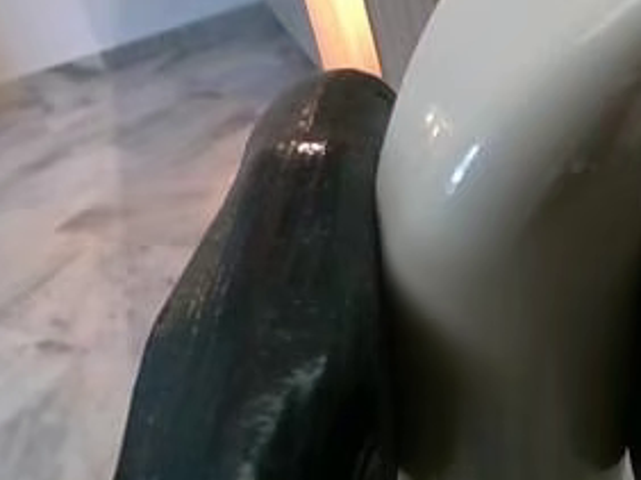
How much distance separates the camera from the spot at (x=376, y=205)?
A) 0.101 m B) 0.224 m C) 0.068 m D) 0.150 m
C) 0.068 m
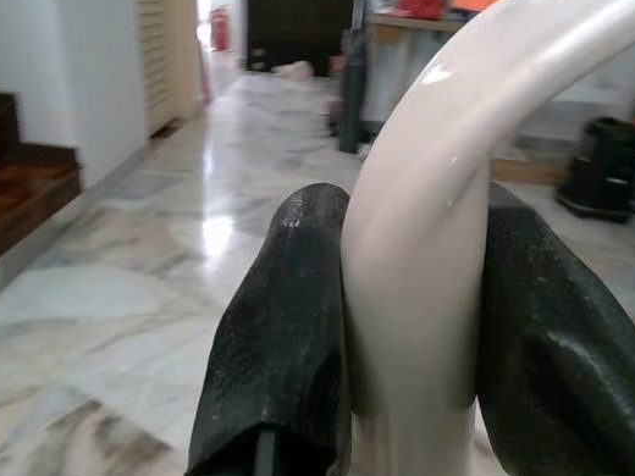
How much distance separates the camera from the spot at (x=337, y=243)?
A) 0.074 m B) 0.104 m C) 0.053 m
A) 0.074 m
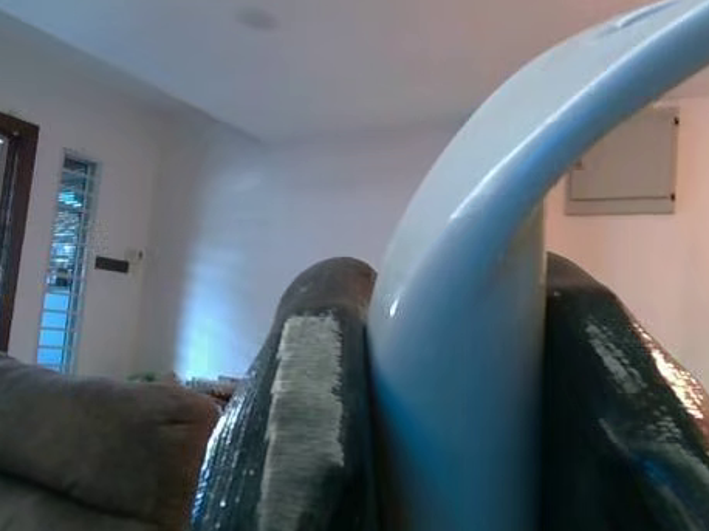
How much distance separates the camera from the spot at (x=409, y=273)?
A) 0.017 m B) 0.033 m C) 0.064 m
C) 0.064 m
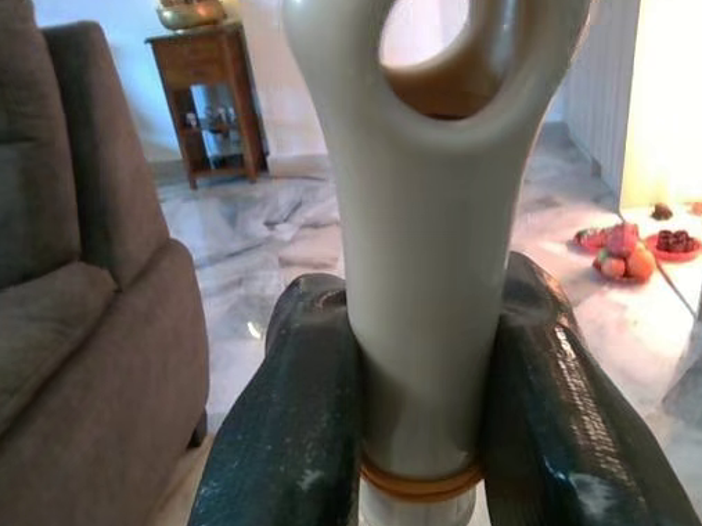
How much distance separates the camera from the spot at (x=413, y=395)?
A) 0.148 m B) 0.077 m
B) 0.077 m
